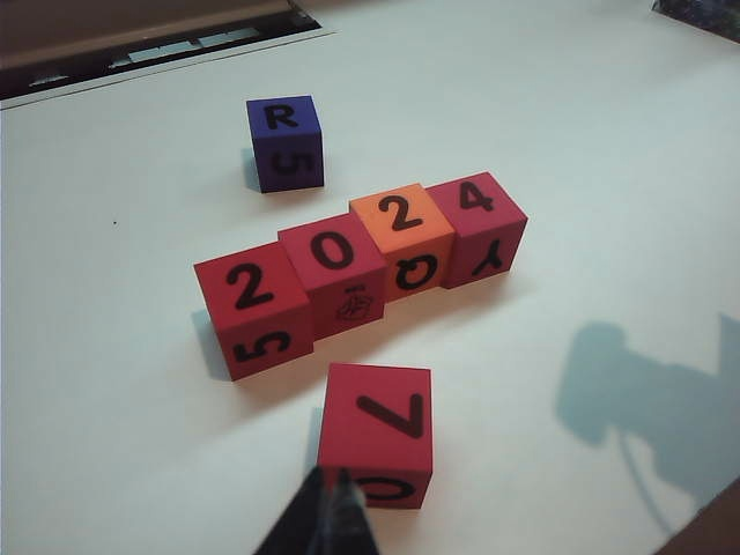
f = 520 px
[INFO] more distant of the purple cube @ 286,141 / the orange block @ 401,237: The purple cube
[INFO] estimated width of the purple cube @ 286,141: 5.0 centimetres
